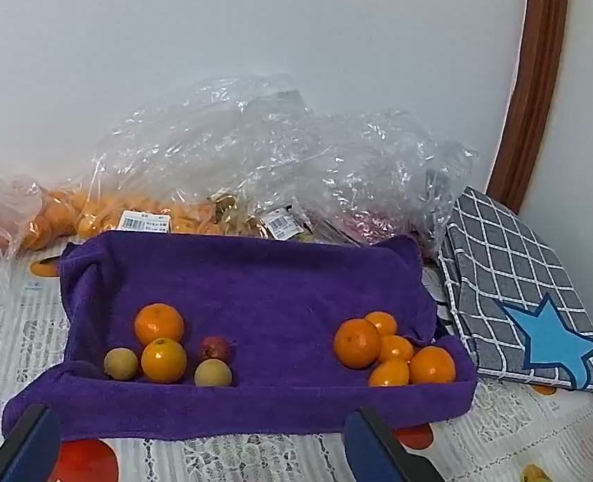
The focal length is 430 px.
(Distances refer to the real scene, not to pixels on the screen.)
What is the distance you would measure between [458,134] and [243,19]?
0.417 meters

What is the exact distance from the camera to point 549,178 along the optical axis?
69.4cm

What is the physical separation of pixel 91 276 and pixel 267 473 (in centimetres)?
22.2

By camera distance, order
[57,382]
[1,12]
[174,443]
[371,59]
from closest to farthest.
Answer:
1. [57,382]
2. [174,443]
3. [1,12]
4. [371,59]

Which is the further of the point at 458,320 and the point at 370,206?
the point at 370,206

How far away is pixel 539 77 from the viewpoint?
2.157 feet

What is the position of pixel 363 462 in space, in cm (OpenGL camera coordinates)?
(1.9, -5.4, -9.7)

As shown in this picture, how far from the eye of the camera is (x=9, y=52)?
0.404 meters

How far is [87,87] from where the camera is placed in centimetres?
46.5

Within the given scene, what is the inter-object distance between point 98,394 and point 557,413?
43.6cm

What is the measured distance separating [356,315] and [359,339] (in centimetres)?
7.7

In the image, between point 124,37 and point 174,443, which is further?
point 124,37

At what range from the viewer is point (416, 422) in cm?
31.6

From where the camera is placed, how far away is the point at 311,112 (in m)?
0.557

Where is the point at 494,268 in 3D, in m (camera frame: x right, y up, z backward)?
(0.264, -0.029, -0.527)

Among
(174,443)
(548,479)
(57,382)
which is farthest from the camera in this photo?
(548,479)

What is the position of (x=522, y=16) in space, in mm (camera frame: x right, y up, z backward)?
(439, 418, -639)

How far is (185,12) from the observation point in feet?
1.546

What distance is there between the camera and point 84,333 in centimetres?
28.9

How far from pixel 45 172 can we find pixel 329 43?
42.2 cm

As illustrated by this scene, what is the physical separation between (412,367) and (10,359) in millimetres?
334

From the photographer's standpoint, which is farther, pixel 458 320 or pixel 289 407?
pixel 458 320

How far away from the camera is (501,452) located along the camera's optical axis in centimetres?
31.3
